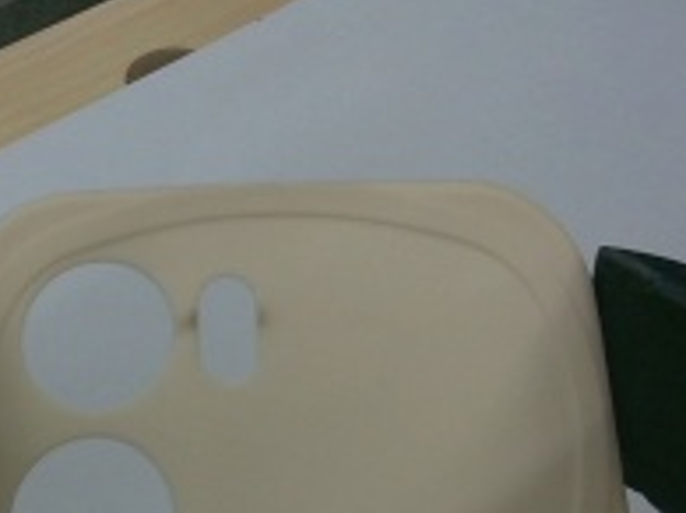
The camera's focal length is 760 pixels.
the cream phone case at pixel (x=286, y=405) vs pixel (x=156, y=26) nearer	The cream phone case at pixel (x=286, y=405).
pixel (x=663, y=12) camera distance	42.0 centimetres.
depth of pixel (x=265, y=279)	8.8 centimetres.
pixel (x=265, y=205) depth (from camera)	9.0 centimetres.
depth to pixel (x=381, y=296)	9.0 centimetres.
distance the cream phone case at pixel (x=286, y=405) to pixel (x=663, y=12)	40.0 centimetres.
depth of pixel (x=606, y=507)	8.8 centimetres.
